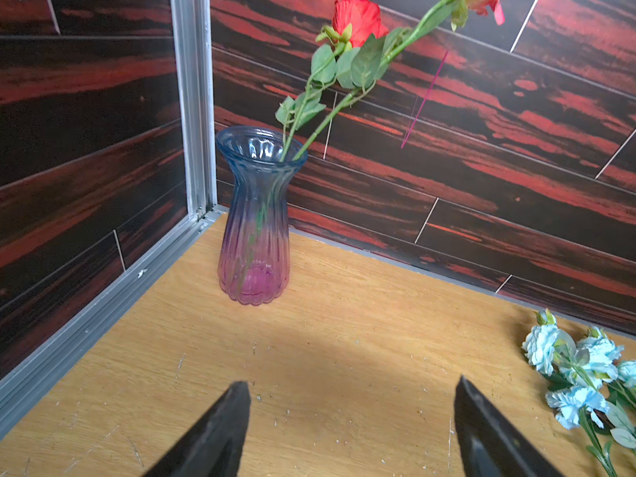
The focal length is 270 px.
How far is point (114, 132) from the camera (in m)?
0.351
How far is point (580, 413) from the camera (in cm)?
37.4
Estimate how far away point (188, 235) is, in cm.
49.0
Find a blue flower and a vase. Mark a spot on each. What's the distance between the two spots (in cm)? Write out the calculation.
Blue flower: at (578, 398), depth ≈ 37.6 cm
Vase: at (253, 269), depth ≈ 37.6 cm
Difference across the image ≈ 48.9 cm
Depth difference = 37.6 − 37.6 = 0.0 cm
Total distance = √(difference across the image² + depth difference²) = √(48.9² + 0.0²) = 48.9 cm
